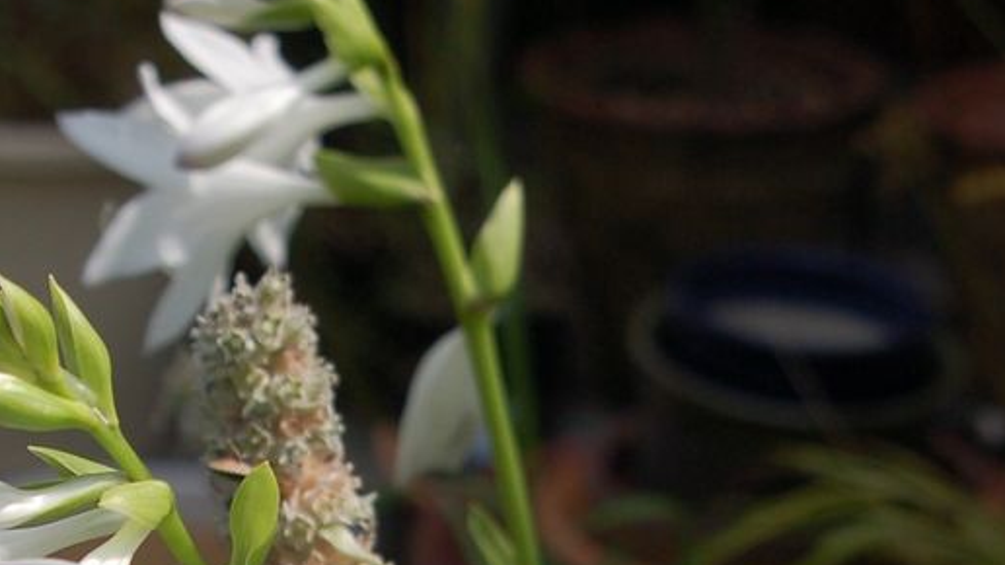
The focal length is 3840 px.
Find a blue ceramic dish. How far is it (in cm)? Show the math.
Position in the image: (803, 330)
Edge pixels: (659, 306), (939, 351)
Apparent size = sqrt((939 - 659)**2 + (351 - 306)**2) = 284 px
Real size ~ 15.2 cm
Distance from the camera = focal length * real size / apparent size = 3840 * 15.2 / 284 = 205.5 cm
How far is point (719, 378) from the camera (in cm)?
203.3
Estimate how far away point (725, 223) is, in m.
2.334
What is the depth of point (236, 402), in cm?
104.7
